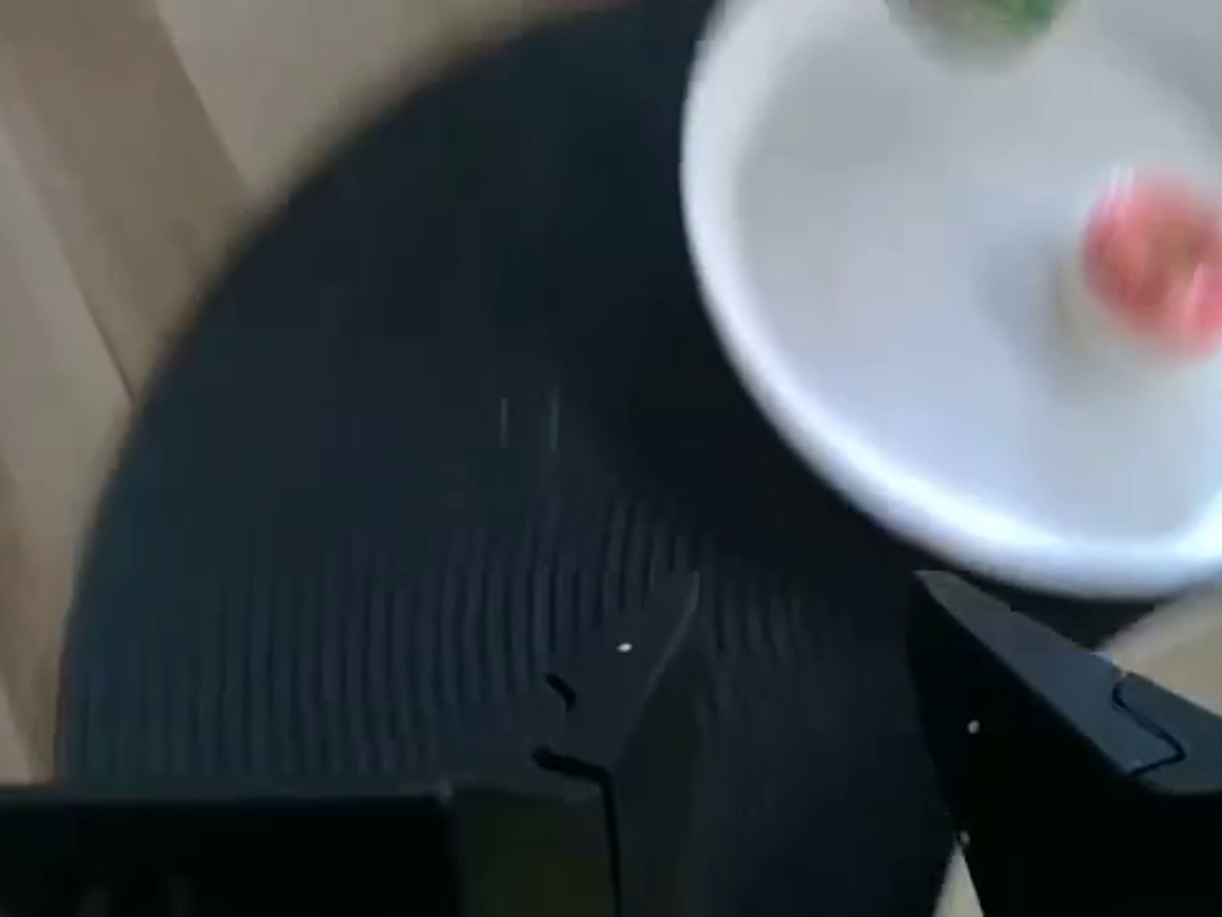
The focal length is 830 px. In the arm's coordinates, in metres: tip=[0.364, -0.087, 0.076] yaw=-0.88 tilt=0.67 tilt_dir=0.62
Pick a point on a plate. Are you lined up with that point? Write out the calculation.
Plate: pixel (1032, 434)
Spot straight below the gripper: (760, 653)
Offset right in the picture ≈ 0.063 m
Offset up in the picture ≈ 0.050 m
Picture right, in the arm's axes = (cos(yaw), sin(yaw)) = (cos(-0.88), sin(-0.88)) = (0.637, -0.771)
Picture up, in the arm's axes = (-sin(yaw), cos(yaw)) = (0.771, 0.637)
Move = offset right × picture right + offset up × picture up = 0.063 × (0.637, -0.771) + 0.050 × (0.771, 0.637) = (0.079, -0.017) m
Goal = tip + move = (0.364, -0.087) + (0.079, -0.017) = (0.443, -0.104) m
Distance to move = √(0.079² + (-0.017)²) = 0.081 m
Lined up (within 0.02 m)? 0.081 ≥ 0.02, so no
